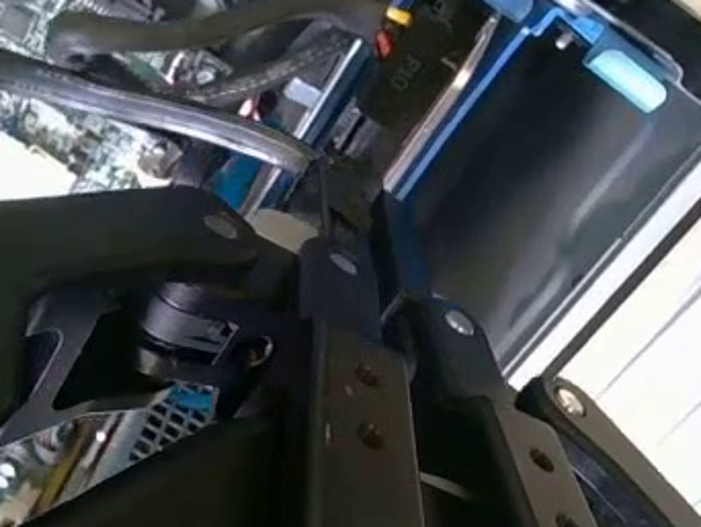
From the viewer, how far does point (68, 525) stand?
0.219 ft

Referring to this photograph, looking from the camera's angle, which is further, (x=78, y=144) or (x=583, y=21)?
(x=78, y=144)

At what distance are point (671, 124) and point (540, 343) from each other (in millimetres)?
58

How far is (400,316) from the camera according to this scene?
0.408 ft

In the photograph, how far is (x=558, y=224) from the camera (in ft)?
0.69

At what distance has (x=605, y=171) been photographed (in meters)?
0.20

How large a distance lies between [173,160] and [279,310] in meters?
0.22

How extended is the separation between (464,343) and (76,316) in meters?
0.05

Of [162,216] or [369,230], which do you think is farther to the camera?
[369,230]

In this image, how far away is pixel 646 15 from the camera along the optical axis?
157 millimetres

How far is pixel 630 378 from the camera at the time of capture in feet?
1.23

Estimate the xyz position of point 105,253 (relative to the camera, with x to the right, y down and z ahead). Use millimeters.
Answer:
(-28, -1, 93)

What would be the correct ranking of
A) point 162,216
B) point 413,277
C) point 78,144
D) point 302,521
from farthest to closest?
point 78,144 > point 413,277 > point 162,216 > point 302,521

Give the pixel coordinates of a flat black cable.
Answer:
[62,78]

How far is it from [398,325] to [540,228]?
107 mm

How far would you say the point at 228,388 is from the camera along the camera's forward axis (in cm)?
11.1

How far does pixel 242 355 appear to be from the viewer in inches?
4.28

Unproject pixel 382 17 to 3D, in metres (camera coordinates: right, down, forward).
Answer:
(0.006, -0.048, 0.157)
